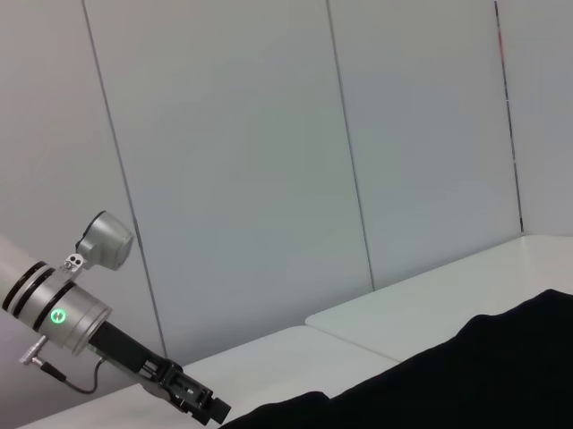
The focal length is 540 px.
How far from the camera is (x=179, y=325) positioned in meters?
0.87

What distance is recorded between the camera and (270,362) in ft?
2.48

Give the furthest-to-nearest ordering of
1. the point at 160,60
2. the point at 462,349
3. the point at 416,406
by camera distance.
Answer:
the point at 160,60 → the point at 462,349 → the point at 416,406

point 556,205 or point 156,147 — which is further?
point 556,205

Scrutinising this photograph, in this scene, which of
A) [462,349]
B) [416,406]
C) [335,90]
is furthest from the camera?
[335,90]

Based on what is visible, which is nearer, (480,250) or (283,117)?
(283,117)

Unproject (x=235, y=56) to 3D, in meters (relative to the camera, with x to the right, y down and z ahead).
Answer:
(-0.090, -0.255, 0.869)

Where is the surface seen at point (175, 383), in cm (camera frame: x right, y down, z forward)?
(-11.4, 16.5, 53.7)

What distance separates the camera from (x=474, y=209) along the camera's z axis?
1113 mm

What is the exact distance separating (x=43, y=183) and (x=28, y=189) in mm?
21

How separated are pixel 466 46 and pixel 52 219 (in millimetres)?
812

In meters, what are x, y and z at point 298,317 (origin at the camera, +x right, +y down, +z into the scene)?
(0.013, 0.180, 0.957)

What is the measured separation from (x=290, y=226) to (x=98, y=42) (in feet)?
1.35

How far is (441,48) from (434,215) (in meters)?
0.32

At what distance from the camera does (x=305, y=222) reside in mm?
949

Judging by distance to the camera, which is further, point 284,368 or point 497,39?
point 497,39

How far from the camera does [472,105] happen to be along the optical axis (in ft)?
3.56

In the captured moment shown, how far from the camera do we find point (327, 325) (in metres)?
0.86

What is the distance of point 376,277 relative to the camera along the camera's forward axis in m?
1.02

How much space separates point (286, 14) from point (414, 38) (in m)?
0.26

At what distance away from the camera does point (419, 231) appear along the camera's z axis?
1056 mm

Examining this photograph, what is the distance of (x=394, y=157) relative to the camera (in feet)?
3.33

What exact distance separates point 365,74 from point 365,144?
0.405ft
